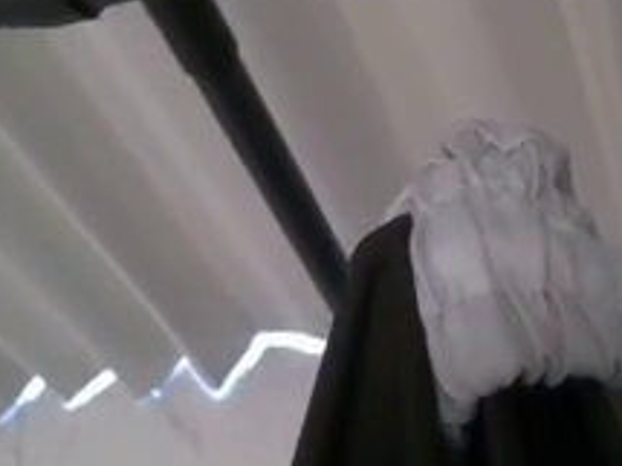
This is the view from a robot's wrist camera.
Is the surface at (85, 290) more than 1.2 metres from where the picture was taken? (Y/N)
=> Y
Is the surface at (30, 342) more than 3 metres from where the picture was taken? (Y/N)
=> N
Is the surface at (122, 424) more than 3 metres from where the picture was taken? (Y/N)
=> N
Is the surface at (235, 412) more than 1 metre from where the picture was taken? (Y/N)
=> Y
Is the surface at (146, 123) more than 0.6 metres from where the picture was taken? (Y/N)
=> Y
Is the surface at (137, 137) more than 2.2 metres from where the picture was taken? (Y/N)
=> N
